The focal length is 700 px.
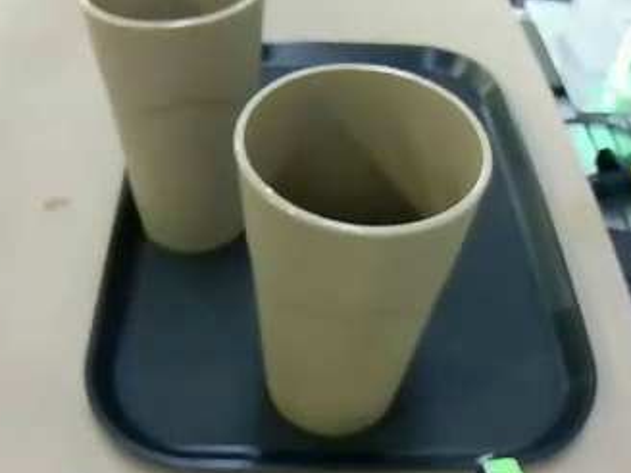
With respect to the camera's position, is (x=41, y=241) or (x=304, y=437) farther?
(x=41, y=241)

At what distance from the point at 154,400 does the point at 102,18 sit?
7.29 inches

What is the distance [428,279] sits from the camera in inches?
9.21

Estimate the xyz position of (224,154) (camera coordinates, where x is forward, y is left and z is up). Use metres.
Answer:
(0.342, 0.045, 0.040)

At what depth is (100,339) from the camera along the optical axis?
34.2cm

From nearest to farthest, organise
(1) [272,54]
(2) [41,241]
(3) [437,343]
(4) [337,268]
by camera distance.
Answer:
(4) [337,268], (3) [437,343], (2) [41,241], (1) [272,54]

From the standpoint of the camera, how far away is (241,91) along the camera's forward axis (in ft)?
1.042

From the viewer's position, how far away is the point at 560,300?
0.385m

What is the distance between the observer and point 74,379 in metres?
0.342

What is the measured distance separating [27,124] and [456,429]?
0.359 m

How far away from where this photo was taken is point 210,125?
1.058 feet

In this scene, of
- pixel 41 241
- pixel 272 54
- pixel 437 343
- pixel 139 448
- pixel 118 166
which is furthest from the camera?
pixel 272 54

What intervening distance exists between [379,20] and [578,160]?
0.705 ft

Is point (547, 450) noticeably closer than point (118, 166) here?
Yes

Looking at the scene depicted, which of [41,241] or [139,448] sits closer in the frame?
[139,448]

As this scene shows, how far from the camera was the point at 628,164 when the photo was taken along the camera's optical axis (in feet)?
2.094

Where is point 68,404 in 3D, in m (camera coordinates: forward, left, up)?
(0.332, 0.124, -0.085)

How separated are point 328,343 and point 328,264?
0.163 feet

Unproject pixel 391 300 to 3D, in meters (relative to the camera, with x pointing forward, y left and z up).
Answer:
(0.234, -0.026, -0.021)

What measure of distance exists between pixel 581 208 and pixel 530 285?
0.278 ft

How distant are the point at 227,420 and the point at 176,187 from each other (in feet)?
0.394

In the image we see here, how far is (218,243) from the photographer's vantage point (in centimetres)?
39.5

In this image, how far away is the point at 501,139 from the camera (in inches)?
18.88
